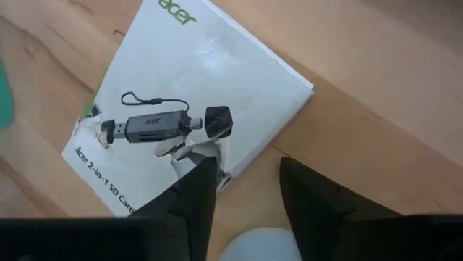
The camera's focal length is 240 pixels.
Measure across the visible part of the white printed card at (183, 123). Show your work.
Real span ≈ 8.2 cm
Edges: (111, 64), (241, 172)
Span in pixels = √((241 - 111)² + (172 - 64)²) = 169 px
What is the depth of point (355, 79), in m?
0.093
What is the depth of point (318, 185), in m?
0.076
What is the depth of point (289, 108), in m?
0.091
